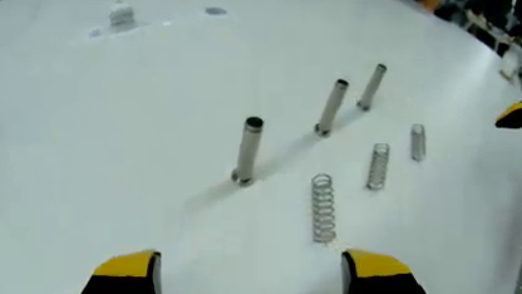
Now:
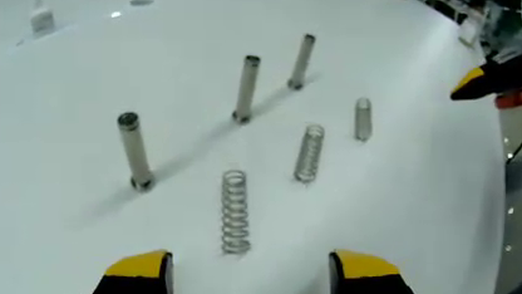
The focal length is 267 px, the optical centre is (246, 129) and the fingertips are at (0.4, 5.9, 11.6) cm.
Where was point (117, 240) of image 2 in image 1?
[214, 230]
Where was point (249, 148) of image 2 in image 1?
[328, 158]
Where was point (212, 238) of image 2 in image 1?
[302, 229]
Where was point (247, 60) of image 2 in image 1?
[338, 83]
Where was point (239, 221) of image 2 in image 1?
[327, 216]
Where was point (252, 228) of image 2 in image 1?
[336, 222]
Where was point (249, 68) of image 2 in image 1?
[338, 90]
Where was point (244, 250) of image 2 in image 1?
[329, 240]
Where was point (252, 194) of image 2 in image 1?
[334, 196]
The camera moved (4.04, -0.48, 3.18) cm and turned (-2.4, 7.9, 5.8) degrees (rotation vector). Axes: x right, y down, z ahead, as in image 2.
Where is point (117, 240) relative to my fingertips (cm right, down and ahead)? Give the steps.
Same point in image 1: (214, 230)
Lens distortion: too large to triangulate
Depth by eye: about 13.2 cm
Right of the camera: about -7.5 cm
Down from the camera: about 6.4 cm
Offset = (right, down, depth) - fingertips = (-7.5, 6.4, 13.2) - (0.4, 5.9, 11.6) = (-7.9, 0.5, 1.6) cm
Is that point where the fingertips would close? no
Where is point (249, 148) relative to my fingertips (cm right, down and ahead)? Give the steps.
Same point in image 1: (328, 158)
Lens distortion: too large to triangulate
Depth by eye: about 20.0 cm
Right of the camera = (x - centre x) * depth / focal length = (249 - 246) * 20.0 / 267 = 0.2 cm
Down from the camera = (y - centre y) * depth / focal length = (148 - 129) * 20.0 / 267 = 1.4 cm
Offset = (right, down, depth) - fingertips = (0.2, 1.4, 20.0) - (0.4, 5.9, 11.6) = (-0.2, -4.5, 8.4) cm
Is that point where the fingertips would close? no
